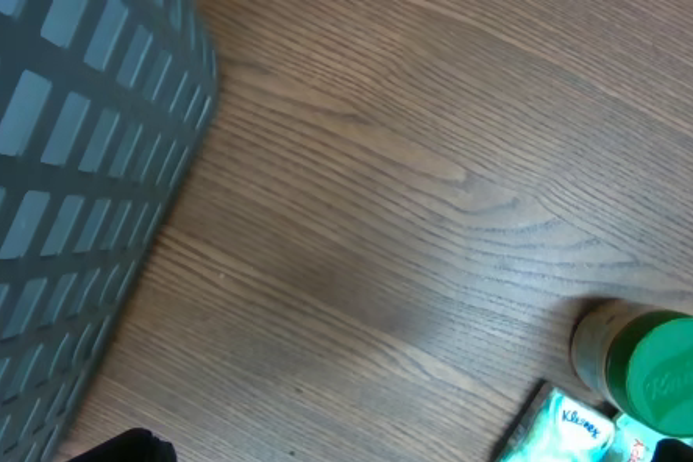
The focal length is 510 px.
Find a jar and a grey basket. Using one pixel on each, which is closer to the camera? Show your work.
Jar: at (661, 361), depth ≈ 26.5 cm
Grey basket: at (61, 95), depth ≈ 16.4 cm
Comparison: 16.4 < 26.5
Closer to the camera: grey basket
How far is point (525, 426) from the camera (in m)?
0.330
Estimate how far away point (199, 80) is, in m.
0.262
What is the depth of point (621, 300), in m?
0.345
